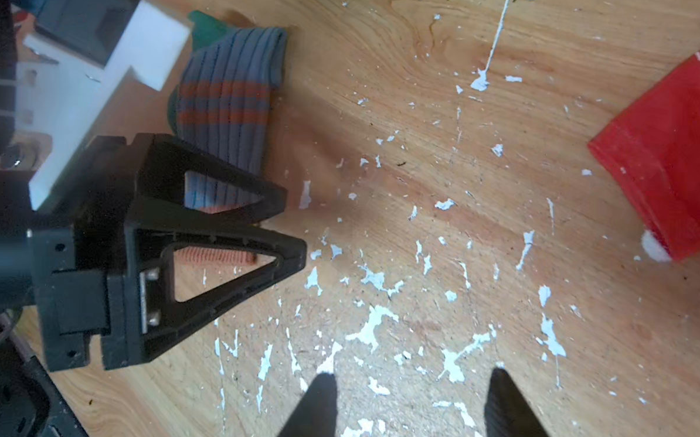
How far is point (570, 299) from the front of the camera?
0.197m

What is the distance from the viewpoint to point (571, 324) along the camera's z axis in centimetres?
19.5

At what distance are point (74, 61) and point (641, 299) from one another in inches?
10.32

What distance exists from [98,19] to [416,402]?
0.728ft

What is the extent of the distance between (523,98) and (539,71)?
1.8cm

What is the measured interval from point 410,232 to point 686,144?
154mm

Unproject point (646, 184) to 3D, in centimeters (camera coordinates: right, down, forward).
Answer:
(14.6, -1.5, 17.3)

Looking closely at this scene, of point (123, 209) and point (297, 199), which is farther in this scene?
point (297, 199)

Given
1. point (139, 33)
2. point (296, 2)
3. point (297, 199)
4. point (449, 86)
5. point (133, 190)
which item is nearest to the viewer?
point (139, 33)

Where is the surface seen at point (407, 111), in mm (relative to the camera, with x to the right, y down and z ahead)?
(40, -68, 259)

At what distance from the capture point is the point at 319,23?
1.013 ft

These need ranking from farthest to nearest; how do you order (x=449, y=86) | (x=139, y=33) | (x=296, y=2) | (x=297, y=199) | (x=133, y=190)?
(x=296, y=2) > (x=297, y=199) > (x=449, y=86) > (x=133, y=190) > (x=139, y=33)

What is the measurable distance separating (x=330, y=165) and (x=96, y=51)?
0.151 metres

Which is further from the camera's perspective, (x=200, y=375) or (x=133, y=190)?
(x=200, y=375)

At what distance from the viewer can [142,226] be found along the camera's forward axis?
168mm

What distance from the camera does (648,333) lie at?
0.585ft

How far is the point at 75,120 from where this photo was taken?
6.44 inches

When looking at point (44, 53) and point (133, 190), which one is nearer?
point (44, 53)

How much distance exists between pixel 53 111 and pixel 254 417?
7.97 inches

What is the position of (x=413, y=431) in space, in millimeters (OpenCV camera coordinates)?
(37, 108, 229)

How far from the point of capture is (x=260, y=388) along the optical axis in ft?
0.930

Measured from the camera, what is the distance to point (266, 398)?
28.0 centimetres

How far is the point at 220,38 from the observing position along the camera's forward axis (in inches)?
12.94
